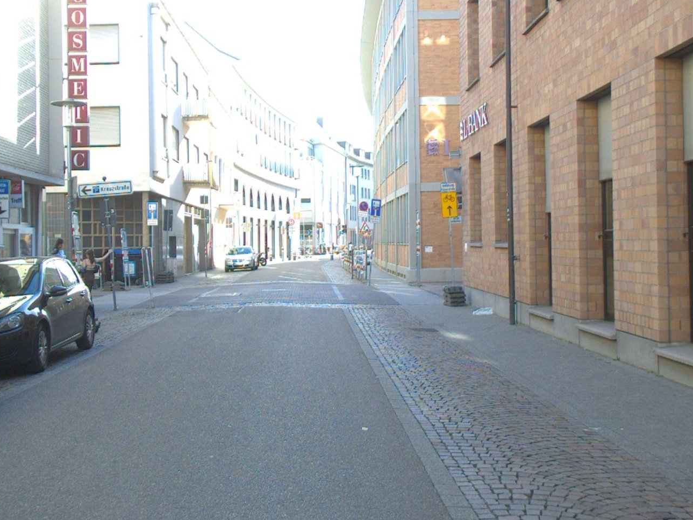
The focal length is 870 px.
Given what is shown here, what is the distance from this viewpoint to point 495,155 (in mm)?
19177

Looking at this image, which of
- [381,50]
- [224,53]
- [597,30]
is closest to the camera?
[597,30]

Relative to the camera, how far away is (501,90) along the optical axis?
18439mm

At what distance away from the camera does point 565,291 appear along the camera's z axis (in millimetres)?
14117

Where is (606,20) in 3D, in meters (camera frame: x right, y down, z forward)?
(3.53, -3.10, 11.90)

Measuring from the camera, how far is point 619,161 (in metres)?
12.5

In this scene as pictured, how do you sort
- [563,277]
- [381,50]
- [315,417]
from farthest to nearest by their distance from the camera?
[381,50]
[563,277]
[315,417]

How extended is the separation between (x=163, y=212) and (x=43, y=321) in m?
26.3

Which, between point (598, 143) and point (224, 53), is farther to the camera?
point (224, 53)

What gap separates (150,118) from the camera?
34.0 m

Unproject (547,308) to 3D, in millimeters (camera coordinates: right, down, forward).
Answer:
(3524, 819, 15522)

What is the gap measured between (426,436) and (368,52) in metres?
52.4

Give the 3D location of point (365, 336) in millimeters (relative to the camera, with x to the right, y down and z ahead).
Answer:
(324, 1232, 14750)

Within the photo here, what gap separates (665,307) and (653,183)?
140 cm

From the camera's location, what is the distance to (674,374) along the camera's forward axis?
10.0m

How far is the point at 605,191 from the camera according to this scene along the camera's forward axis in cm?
1323

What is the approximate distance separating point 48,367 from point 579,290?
25.7 feet

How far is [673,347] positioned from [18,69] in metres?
15.8

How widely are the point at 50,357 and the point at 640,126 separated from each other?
28.0 feet

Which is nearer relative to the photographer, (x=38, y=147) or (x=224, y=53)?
(x=38, y=147)

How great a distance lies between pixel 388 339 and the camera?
47.5ft

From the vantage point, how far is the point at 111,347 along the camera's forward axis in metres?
13.7

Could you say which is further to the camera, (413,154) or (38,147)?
(413,154)
